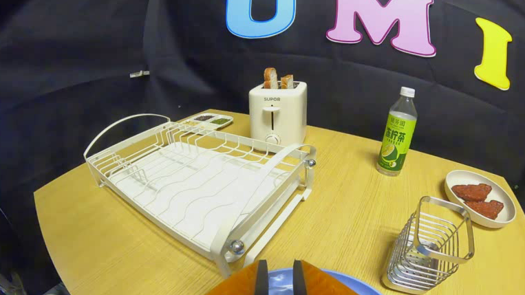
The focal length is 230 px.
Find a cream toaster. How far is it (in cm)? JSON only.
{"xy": [278, 106], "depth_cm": 45.2}
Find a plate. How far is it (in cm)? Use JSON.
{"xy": [458, 176], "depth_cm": 42.2}
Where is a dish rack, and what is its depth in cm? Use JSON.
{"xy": [208, 179], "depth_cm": 41.0}
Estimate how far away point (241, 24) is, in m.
0.623
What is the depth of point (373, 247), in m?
0.287
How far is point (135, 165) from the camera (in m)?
0.452
